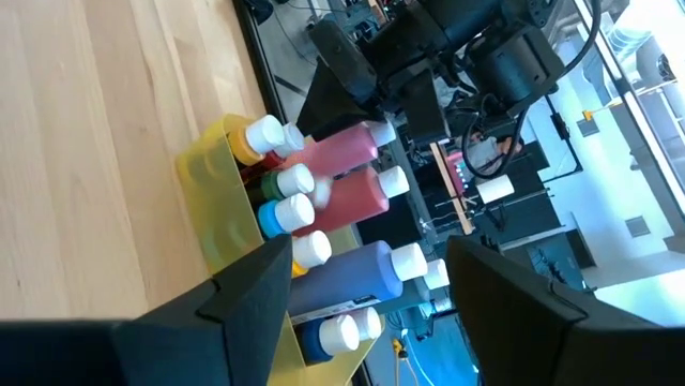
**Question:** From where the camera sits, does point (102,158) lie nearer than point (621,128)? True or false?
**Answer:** True.

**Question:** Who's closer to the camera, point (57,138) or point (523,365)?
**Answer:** point (523,365)

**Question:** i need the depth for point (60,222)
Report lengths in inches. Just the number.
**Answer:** 8.4

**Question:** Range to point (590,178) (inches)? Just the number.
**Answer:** 138.2

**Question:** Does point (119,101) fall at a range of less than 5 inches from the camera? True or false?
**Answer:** False.

